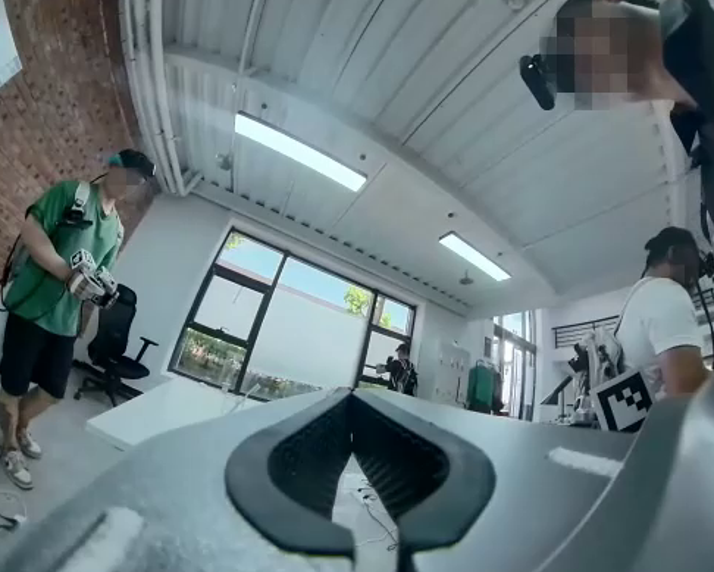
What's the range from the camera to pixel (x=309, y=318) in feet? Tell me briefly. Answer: Approximately 10 ft.
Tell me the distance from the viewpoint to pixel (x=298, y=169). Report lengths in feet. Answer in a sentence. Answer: The camera is 7 ft from pixel (x=298, y=169).
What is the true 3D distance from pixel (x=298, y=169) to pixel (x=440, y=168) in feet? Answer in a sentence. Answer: That's roughly 5 ft.
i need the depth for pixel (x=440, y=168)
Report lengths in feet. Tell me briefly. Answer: Estimated at 6 ft.
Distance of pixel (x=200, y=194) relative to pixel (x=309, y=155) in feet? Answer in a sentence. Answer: The distance is about 6 ft.
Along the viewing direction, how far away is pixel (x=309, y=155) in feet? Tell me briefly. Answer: 5 ft from the camera.
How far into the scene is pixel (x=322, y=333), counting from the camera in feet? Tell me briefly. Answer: About 11 ft.
